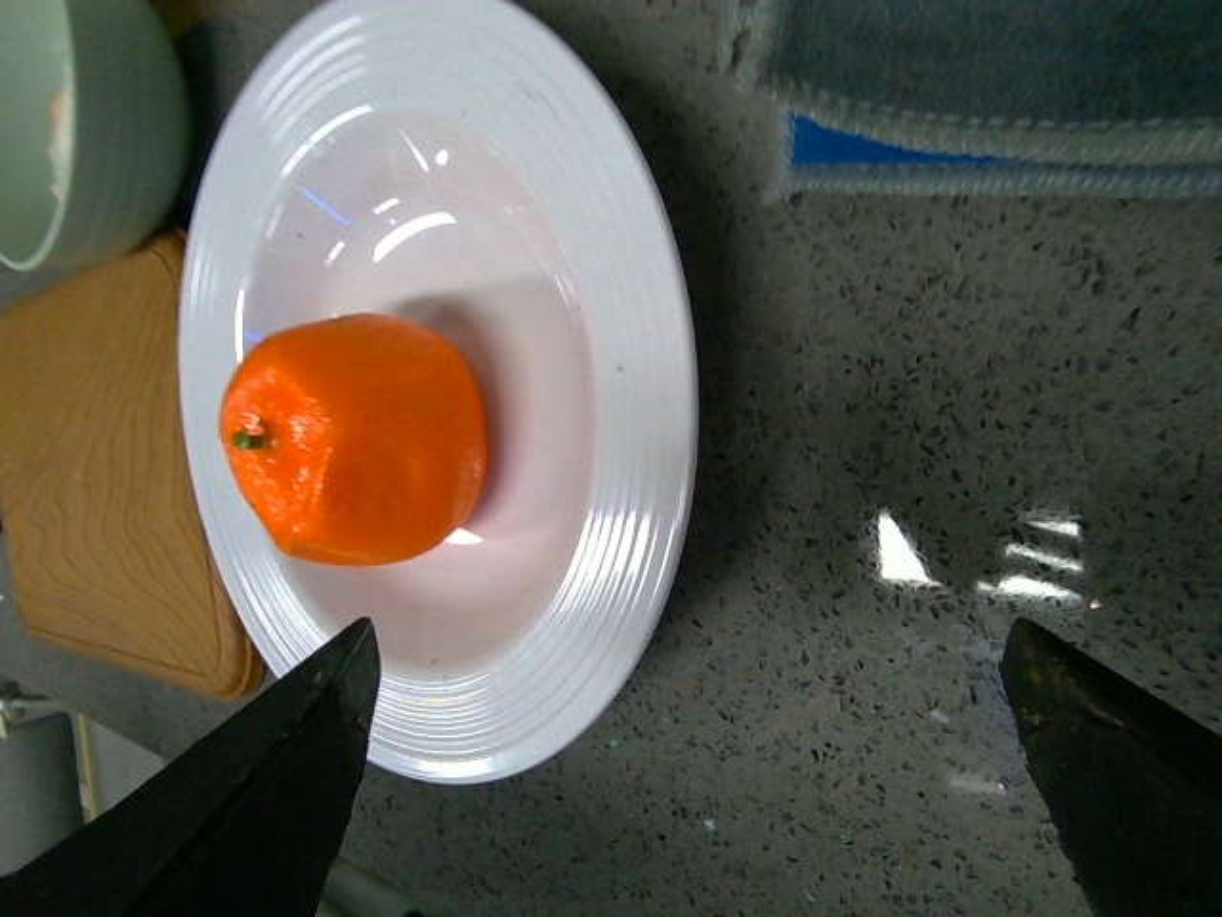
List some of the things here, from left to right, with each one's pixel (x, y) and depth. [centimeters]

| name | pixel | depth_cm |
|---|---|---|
| light green cup | [94, 113] | 26.9 |
| brown wooden board | [107, 547] | 39.4 |
| white plate | [455, 167] | 21.2 |

